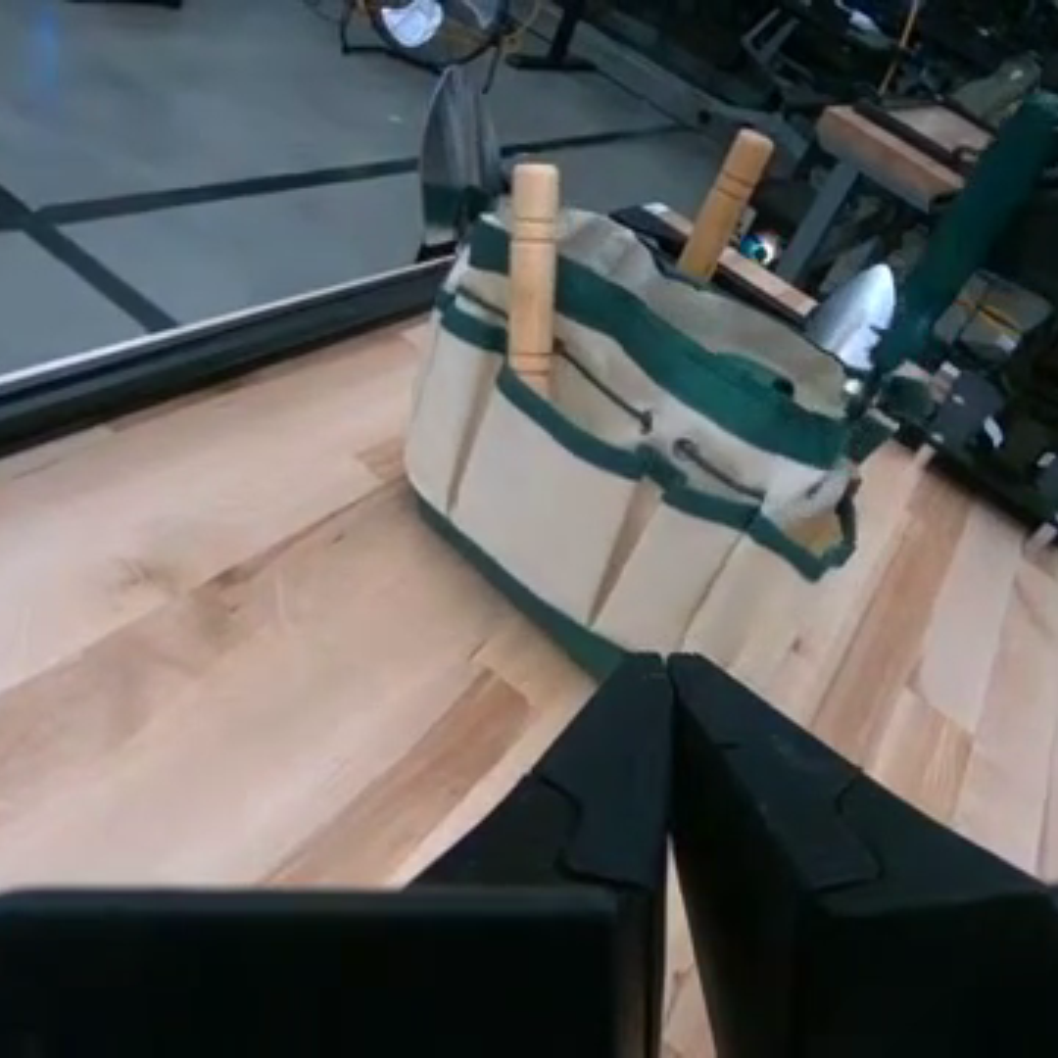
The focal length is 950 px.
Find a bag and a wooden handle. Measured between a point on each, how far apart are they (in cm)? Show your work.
Bag: at (639, 495), depth ≈ 39.0 cm
Wooden handle: at (533, 180), depth ≈ 36.4 cm
Offset in the image plane ≈ 12.7 cm
Depth offset = 39.0 - 36.4 = 2.6 cm
Total distance = √(offset in the image plane² + depth offset²) = √(12.7² + 2.6²) = 13.0 cm
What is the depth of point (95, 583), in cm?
36.2
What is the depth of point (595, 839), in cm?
6.4
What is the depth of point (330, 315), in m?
0.540
